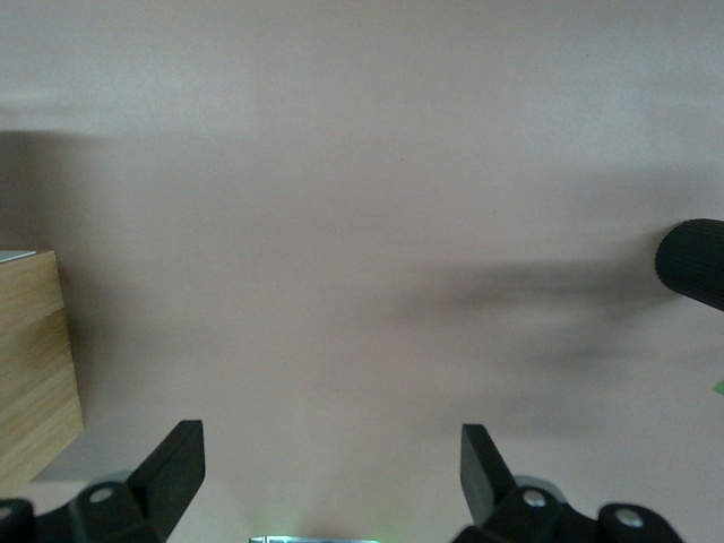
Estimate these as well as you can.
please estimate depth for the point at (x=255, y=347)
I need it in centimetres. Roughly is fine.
58 cm
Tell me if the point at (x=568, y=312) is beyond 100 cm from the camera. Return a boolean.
false
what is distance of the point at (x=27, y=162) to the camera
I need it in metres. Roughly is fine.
0.52 m
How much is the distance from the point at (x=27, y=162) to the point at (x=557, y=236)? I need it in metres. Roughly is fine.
0.65 m
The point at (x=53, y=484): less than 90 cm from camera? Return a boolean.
true
